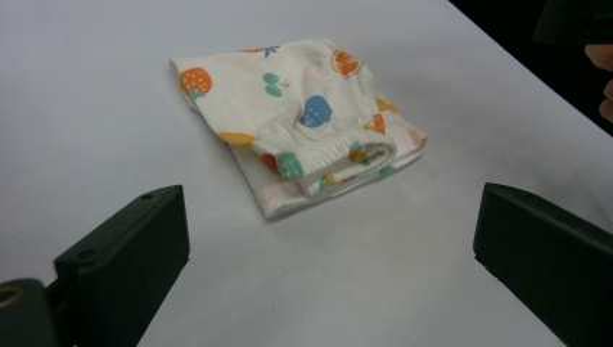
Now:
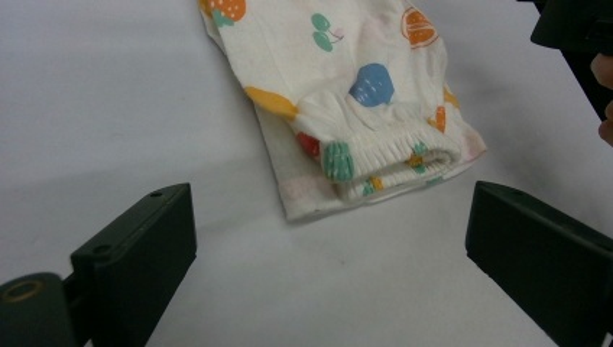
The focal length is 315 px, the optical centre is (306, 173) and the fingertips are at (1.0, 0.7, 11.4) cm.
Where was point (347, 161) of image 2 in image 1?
[295, 164]
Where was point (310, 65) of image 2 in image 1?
[265, 109]
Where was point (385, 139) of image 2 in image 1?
[327, 145]
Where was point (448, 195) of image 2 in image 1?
[404, 181]
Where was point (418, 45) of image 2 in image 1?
[349, 75]
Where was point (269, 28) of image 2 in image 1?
[231, 91]
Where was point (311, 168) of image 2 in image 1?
[276, 178]
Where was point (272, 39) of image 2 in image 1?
[234, 98]
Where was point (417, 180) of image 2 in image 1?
[365, 171]
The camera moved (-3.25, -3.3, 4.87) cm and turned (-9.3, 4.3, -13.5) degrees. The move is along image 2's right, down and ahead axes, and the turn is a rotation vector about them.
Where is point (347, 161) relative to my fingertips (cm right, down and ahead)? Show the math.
Match in image 1: (295, 164)
Lens distortion: small
Without the rotation = (295, 164) rotated by (9.3, -4.3, 13.5) degrees = (280, 107)
Parallax in x = 280 - 347 = -67 px
Pixels from centre = 280 - 306 = -26 px
Depth = (focal length * move right - pixels from centre * move ahead) / parallax = (315 * (-3.25) - (-26) * 4.87) / (-67) = (-1023.75 - (-126.62)) / (-67) = -897.13 / (-67) = 13.4 cm
Right of the camera = (x - centre x) * depth / focal length = (347 - 306) * 13.4 / 315 = 1.7 cm
Down from the camera = (y - centre y) * depth / focal length = (161 - 173) * 13.4 / 315 = -0.5 cm
Offset = (right, down, depth) - fingertips = (1.7, -0.5, 13.4) - (1.0, 0.7, 11.4) = (0.7, -1.2, 2.0) cm
If I closed now, would that point be between the fingertips? no
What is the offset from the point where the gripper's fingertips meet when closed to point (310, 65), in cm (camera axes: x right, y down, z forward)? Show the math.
Match in image 1: (265, 109)
Lens distortion: small
Without the rotation = (265, 109) rotated by (9.3, -4.3, 13.5) degrees = (262, 41)
Parallax in x = 262 - 310 = -48 px
Pixels from centre = 262 - 306 = -44 px
Depth = (focal length * move right - pixels from centre * move ahead) / parallax = (315 * (-3.25) - (-44) * 4.87) / (-48) = (-1023.75 - (-214.28)) / (-48) = -809.47 / (-48) = 16.9 cm
Right of the camera = (x - centre x) * depth / focal length = (310 - 306) * 16.9 / 315 = 0.2 cm
Down from the camera = (y - centre y) * depth / focal length = (65 - 173) * 16.9 / 315 = -5.8 cm
Offset = (right, down, depth) - fingertips = (0.2, -5.8, 16.9) - (1.0, 0.7, 11.4) = (-0.8, -6.5, 5.5) cm
If I closed now, would that point be between the fingertips? no
